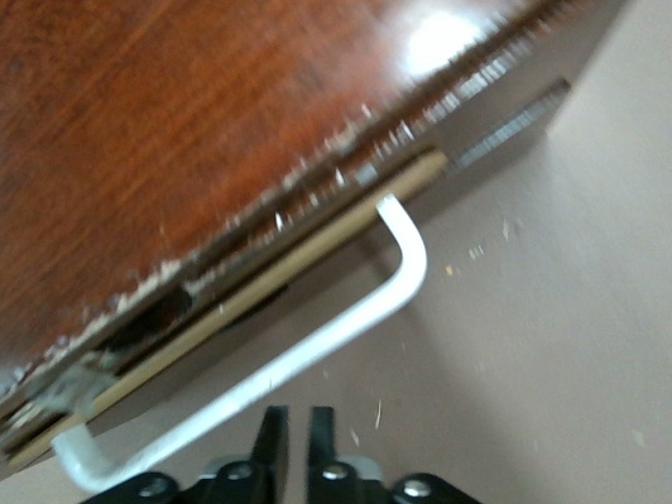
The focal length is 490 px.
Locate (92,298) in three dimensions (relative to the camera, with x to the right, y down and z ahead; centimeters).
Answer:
(-6.4, 1.2, 12.8)

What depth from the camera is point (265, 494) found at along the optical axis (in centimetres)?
12.1

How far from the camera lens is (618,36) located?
0.942 ft

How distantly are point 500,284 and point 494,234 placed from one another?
3.1 cm

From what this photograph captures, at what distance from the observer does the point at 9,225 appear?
0.441ft

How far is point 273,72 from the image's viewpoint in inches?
4.55

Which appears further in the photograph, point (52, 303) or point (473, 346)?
point (473, 346)

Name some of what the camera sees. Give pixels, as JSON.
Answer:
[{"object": "drawer", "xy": [297, 268]}, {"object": "white bar handle", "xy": [311, 337]}]

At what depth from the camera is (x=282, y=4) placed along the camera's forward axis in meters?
0.115

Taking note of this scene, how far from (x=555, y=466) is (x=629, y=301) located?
10.7 centimetres

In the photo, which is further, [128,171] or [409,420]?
[409,420]

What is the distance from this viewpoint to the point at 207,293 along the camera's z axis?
0.144 metres

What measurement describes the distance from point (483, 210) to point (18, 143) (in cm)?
24.7

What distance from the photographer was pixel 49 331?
0.429 ft

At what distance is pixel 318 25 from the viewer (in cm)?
11.3

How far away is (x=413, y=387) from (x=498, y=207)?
12.5cm

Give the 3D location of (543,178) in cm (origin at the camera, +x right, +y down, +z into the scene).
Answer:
(12.5, -4.4, 29.5)

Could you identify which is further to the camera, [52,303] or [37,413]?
[37,413]
